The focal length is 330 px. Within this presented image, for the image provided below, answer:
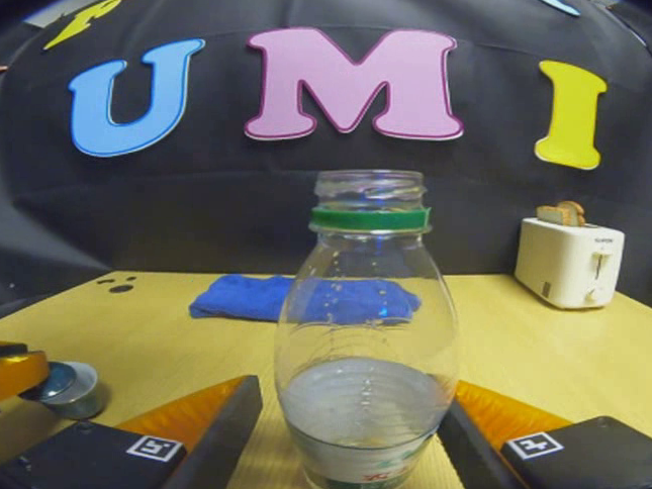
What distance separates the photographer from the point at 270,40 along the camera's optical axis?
45.6 centimetres

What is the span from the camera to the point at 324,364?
99 millimetres

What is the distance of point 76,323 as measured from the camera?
1.328 ft

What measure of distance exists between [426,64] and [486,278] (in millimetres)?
492

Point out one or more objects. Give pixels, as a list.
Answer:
- water bottle [367, 338]
- teacup [68, 389]

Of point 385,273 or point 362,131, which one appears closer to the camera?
point 385,273

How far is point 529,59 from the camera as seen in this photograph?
17.11 inches

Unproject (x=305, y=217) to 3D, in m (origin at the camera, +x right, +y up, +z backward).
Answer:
(-0.037, 0.056, -0.593)

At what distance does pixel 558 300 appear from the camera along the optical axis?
0.427 m

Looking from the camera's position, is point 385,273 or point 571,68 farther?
point 571,68

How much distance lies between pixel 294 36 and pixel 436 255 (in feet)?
1.794

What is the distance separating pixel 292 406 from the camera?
10.9 centimetres

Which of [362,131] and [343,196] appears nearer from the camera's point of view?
[343,196]

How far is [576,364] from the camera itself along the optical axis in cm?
26.9

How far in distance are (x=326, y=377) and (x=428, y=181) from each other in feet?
1.719

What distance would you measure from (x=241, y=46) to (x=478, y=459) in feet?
2.127

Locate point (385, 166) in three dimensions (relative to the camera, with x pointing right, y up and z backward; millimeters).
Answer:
(104, 158, -548)

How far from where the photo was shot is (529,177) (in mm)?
531
